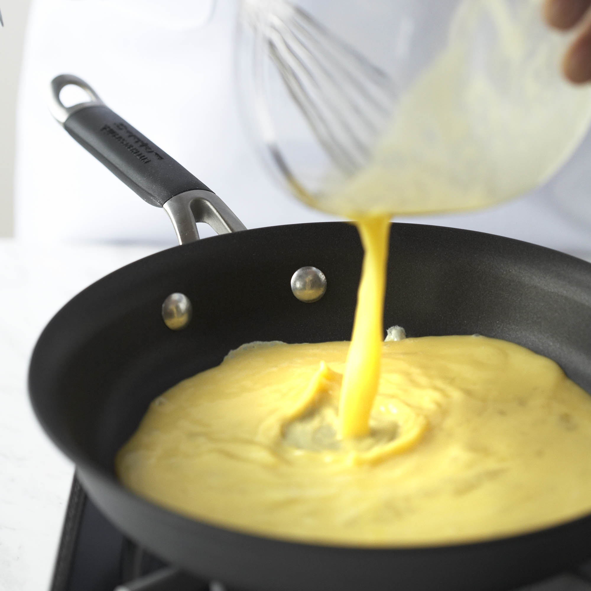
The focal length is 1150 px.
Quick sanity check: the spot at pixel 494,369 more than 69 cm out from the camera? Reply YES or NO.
NO
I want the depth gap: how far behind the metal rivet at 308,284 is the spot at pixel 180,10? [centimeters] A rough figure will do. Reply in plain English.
Relative to the camera, the spot at pixel 180,10 is deeper than the metal rivet at 308,284 by 9 cm.
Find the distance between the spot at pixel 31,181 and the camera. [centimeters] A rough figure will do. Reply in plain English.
Relative to the camera, the spot at pixel 31,181 sits at a depth of 58 cm.
